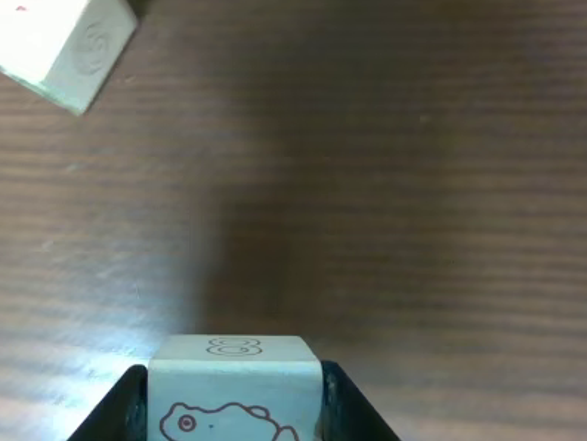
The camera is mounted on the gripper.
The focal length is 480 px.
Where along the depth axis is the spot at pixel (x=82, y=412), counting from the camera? Roughly 12.8 cm.
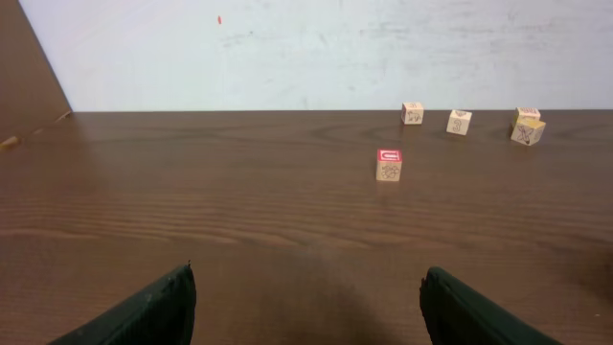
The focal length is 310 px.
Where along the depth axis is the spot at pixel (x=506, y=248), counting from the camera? Roughly 30.6 cm.
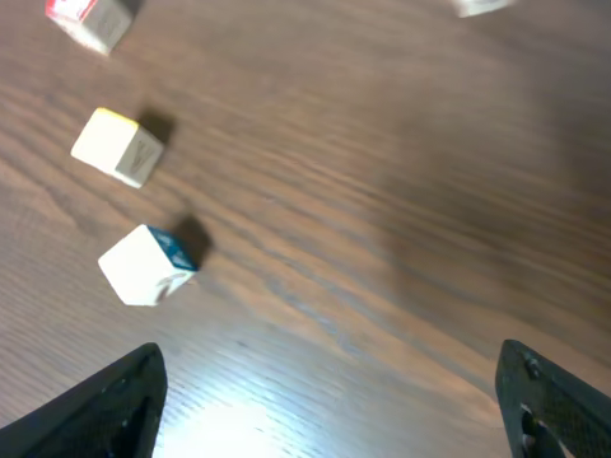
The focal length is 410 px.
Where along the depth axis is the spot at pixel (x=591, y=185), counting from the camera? Roughly 21.0 cm.
